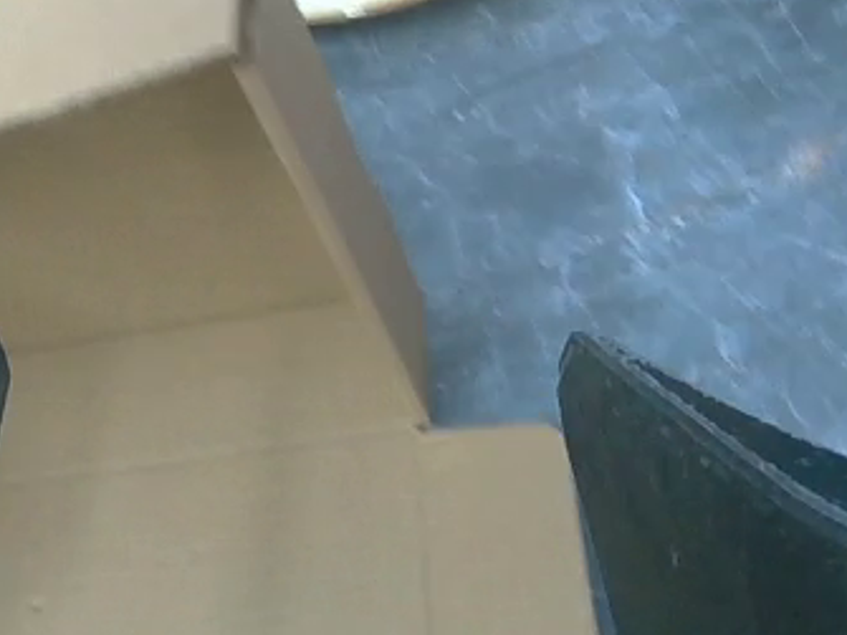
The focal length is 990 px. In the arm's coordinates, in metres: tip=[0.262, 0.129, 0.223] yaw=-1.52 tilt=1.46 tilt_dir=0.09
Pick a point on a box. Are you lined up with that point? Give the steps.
Box: pixel (264, 600)
Where the gripper would land if lowered vertically: (511, 624)
Gap right in the image ~ -0.084 m
Gap up in the image ~ 0.014 m
Image right, in the arm's axes = (cos(yaw), sin(yaw)) = (cos(-1.52), sin(-1.52)) = (0.051, -0.999)
Image up, in the arm's axes = (-sin(yaw), cos(yaw)) = (0.999, 0.051)
Move = gap right * image right + gap up * image up = -0.084 * (0.051, -0.999) + 0.014 * (0.999, 0.051) = (0.010, 0.085) m
Goal = tip + move = (0.262, 0.129) + (0.010, 0.085) = (0.272, 0.214) m
Length of the move = sqrt(0.010**2 + 0.085**2) = 0.086 m
Lined up (within 0.02 m)? 0.086 >= 0.02, so no
